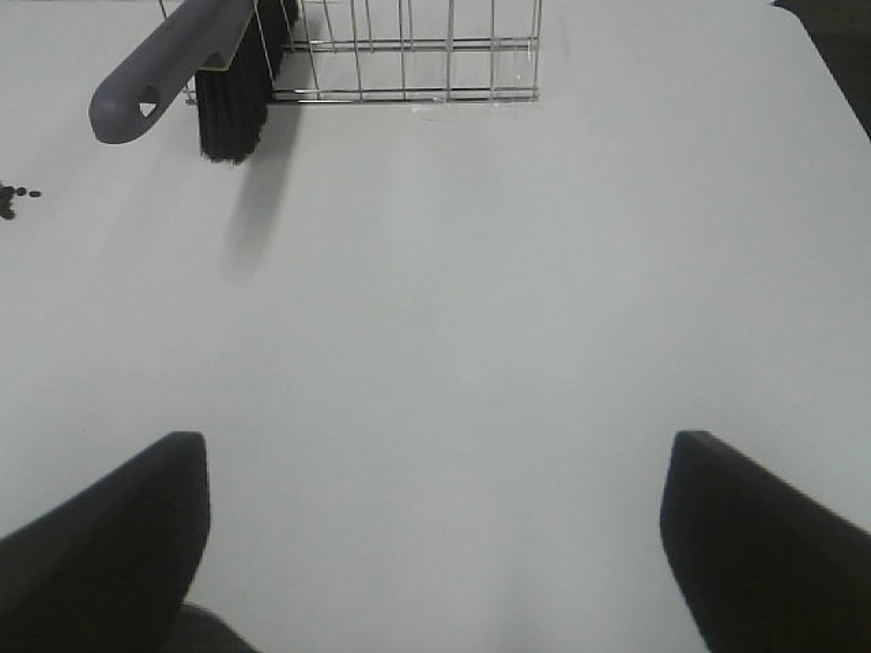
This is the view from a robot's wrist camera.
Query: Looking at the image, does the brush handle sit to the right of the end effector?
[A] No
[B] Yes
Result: [A] No
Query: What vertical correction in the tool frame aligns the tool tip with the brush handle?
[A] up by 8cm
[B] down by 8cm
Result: [A] up by 8cm
